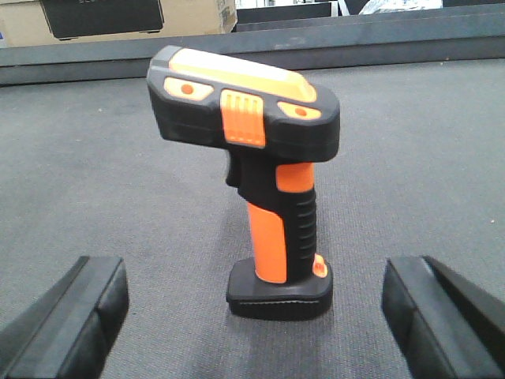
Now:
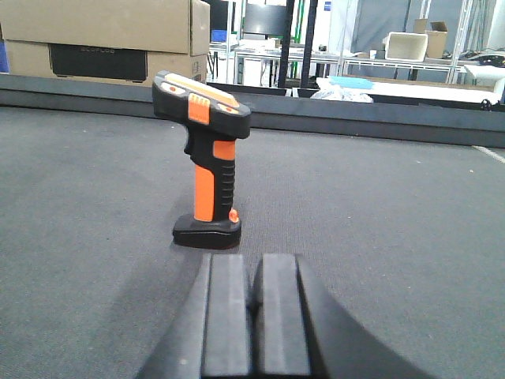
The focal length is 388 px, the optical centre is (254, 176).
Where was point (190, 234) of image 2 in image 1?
[255, 305]
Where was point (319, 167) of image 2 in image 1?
[414, 125]
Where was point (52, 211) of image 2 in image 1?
[59, 261]
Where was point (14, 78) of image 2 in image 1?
[13, 51]
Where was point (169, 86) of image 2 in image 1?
[180, 84]
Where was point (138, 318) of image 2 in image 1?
out of view
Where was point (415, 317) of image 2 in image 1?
out of view
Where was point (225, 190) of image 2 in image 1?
[304, 238]
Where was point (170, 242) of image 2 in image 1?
[224, 312]
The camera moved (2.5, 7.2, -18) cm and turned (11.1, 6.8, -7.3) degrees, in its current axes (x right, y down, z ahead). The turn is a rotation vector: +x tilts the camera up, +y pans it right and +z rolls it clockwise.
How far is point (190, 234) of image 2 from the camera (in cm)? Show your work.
Match in image 1: (255, 305)
Lens distortion: small
Without the rotation = (255, 305) rotated by (-11.1, -6.8, 7.3) degrees = (183, 393)
Shift in y = 393 - 234 = 159 px
Pixels from centre = 393 - 176 = 217 px
Depth = (focal length * move down - pixels from centre * move ahead) / shift = (388 * 7.2 - 217 * (-18)) / 159 = (2793.6 - (-3906)) / 159 = 6699.6 / 159 = 42.1 cm
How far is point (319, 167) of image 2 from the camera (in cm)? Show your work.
Match in image 1: (414, 125)
Lens distortion: small
Without the rotation = (414, 125) rotated by (-11.1, -6.8, 7.3) degrees = (362, 218)
Shift in y = 218 - 167 = 51 px
Pixels from centre = 218 - 176 = 42 px
Depth = (focal length * move down - pixels from centre * move ahead) / shift = (388 * 7.2 - 42 * (-18)) / 51 = (2793.6 - (-756)) / 51 = 3549.6 / 51 = 69.6 cm
